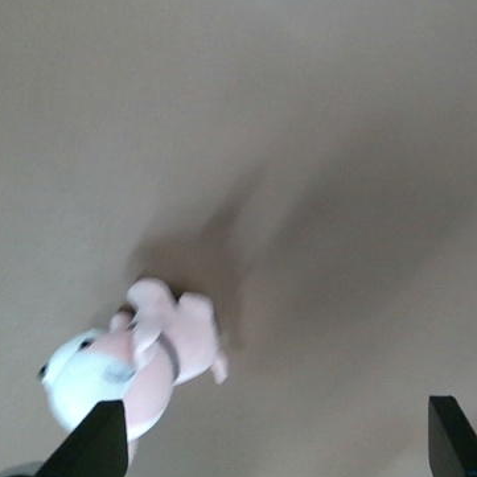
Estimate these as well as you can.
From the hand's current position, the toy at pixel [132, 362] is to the left.
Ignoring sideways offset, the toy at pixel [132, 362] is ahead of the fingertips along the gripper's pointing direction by 10.7 in.
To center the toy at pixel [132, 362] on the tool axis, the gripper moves 5.6 in left and 3.8 in down.
